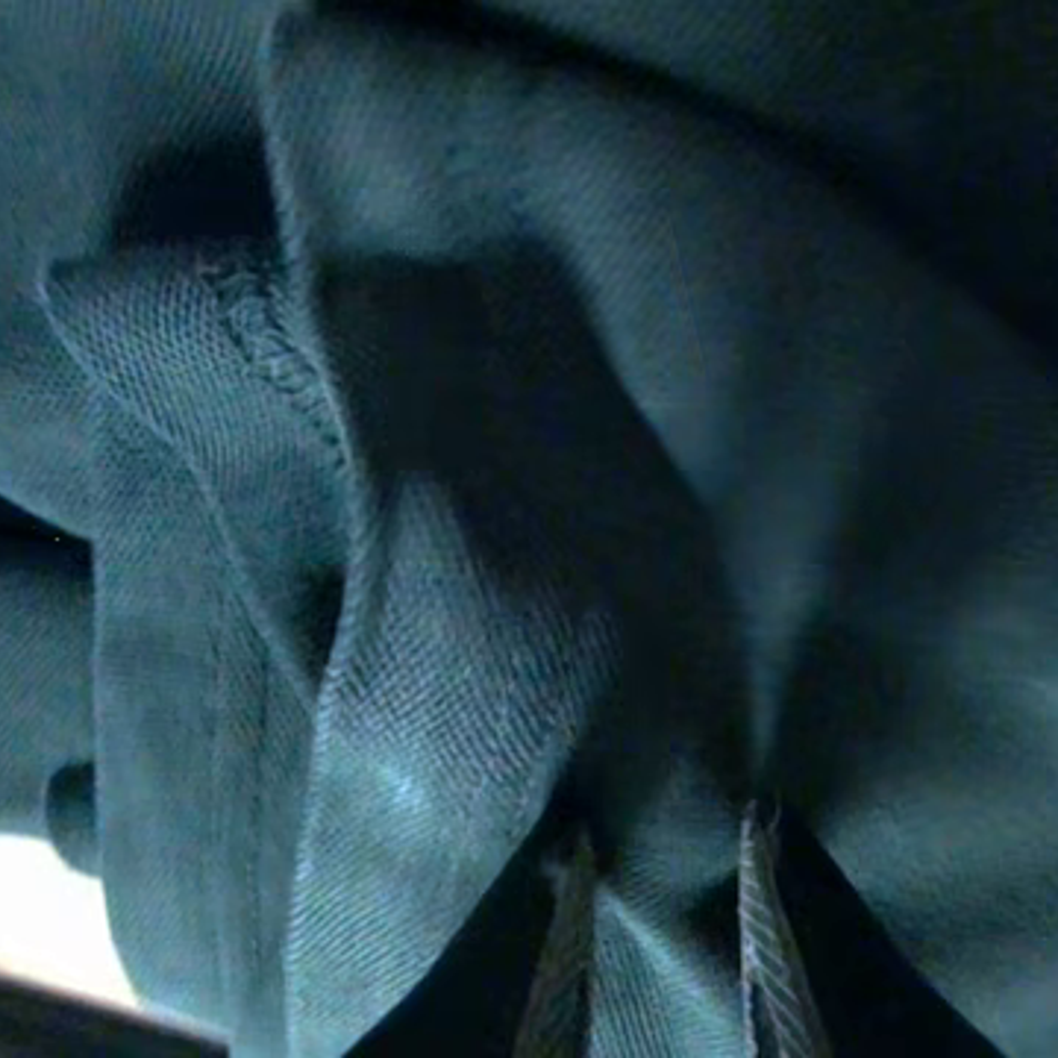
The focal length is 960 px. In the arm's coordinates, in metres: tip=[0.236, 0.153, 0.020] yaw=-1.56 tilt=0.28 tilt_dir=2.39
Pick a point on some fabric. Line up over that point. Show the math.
Fabric: at (439, 501)
Going straight down, the gripper lands at: (673, 816)
Offset right in the image ≈ -0.026 m
Offset up in the image ≈ 0.030 m
Image right, in the arm's axes = (cos(yaw), sin(yaw)) = (cos(-1.56), sin(-1.56)) = (0.011, -1.000)
Image up, in the arm's axes = (-sin(yaw), cos(yaw)) = (1.000, 0.011)
Move = offset right × image right + offset up × image up = -0.026 × (0.011, -1.000) + 0.030 × (1.000, 0.011) = (0.030, 0.026) m
New position = tip + move = (0.236, 0.153) + (0.030, 0.026) = (0.266, 0.179) m
Distance to move = √(0.030² + 0.026²) = 0.040 m
Already lined up (within 0.02 m)? 0.040 ≥ 0.02, so no
